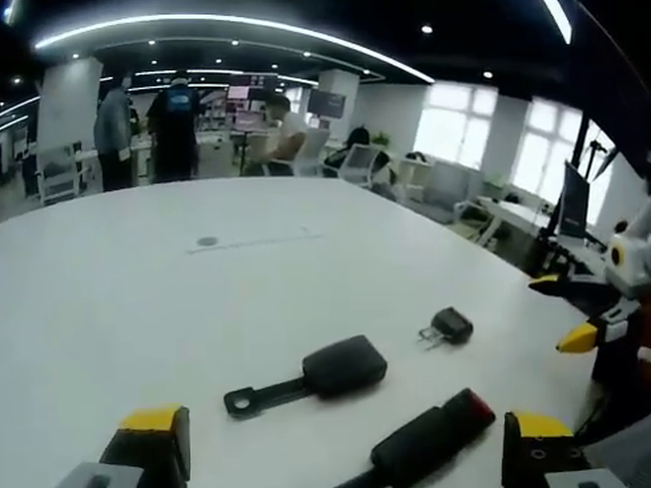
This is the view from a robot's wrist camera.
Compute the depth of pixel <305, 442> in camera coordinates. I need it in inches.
7.4
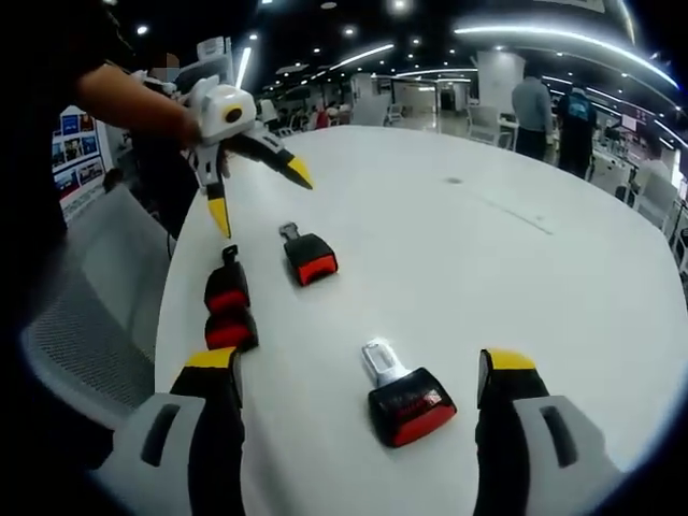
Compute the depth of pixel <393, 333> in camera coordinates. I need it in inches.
7.7
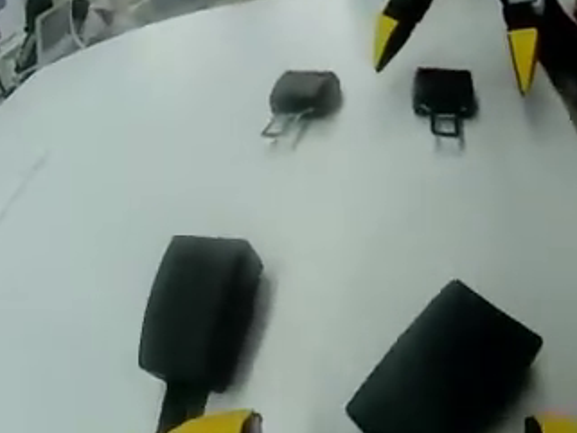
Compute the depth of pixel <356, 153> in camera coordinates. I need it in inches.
10.4
